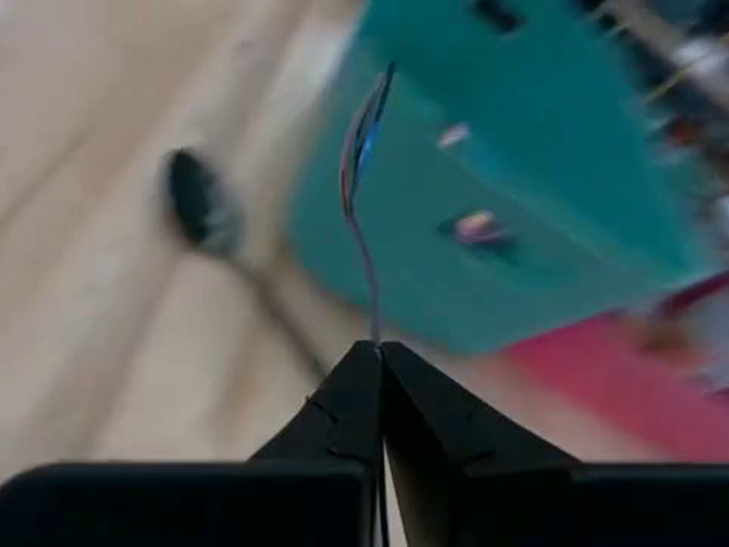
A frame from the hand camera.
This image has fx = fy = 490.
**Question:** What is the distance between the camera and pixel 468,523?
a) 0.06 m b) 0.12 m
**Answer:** a

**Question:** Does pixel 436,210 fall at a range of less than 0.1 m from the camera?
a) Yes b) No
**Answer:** b

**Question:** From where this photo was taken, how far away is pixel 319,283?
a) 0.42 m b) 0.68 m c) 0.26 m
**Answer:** c

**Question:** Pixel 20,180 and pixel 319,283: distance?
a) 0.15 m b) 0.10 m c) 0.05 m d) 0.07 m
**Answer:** a

